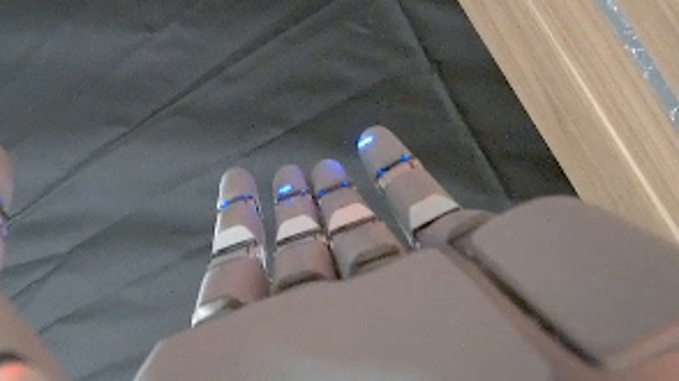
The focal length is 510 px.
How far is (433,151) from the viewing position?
0.638 m

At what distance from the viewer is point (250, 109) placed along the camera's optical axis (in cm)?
63.6

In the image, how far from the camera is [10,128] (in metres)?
0.644

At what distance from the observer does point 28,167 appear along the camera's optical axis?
652mm

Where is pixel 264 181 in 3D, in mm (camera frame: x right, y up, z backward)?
(-99, 12, -648)

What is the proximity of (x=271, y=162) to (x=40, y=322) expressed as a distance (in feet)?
1.333

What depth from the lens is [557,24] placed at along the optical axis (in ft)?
1.399

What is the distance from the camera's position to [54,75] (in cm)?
63.3

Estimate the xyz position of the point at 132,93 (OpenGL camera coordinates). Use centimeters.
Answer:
(-27.4, 11.9, -63.5)

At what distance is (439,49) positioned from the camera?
62.3 centimetres

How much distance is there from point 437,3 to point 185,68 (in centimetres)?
31.0

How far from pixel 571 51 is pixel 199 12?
41.0cm

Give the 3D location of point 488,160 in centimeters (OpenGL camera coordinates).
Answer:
(16.1, 3.4, -63.8)

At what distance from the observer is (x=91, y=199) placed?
656 mm

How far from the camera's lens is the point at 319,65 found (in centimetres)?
62.8

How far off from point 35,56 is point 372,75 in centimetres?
45.5

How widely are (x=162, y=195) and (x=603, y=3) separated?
0.507 metres

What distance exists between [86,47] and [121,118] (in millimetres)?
102
